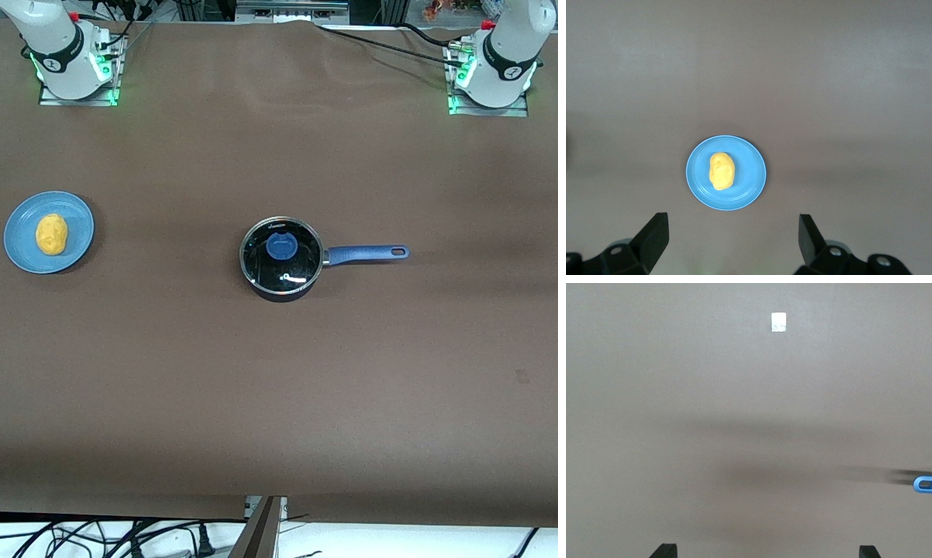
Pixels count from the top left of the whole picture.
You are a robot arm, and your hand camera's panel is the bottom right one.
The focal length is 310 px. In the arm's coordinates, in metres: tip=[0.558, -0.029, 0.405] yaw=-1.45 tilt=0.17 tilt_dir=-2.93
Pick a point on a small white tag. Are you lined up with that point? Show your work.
Small white tag: at (779, 322)
Going straight down, the gripper lands at: (779, 410)
Gap right in the image ≈ 0.004 m
Gap up in the image ≈ 0.154 m
Image right, in the arm's axes = (cos(yaw), sin(yaw)) = (cos(-1.45), sin(-1.45)) = (0.121, -0.993)
Image up, in the arm's axes = (-sin(yaw), cos(yaw)) = (0.993, 0.121)
Move = gap right × image right + gap up × image up = 0.004 × (0.121, -0.993) + 0.154 × (0.993, 0.121) = (0.153, 0.015) m
Goal = tip + move = (0.558, -0.029) + (0.153, 0.015) = (0.711, -0.014) m
Length of the move = √(0.153² + 0.015²) = 0.154 m
Lined up (within 0.02 m)? 0.154 ≥ 0.02, so no
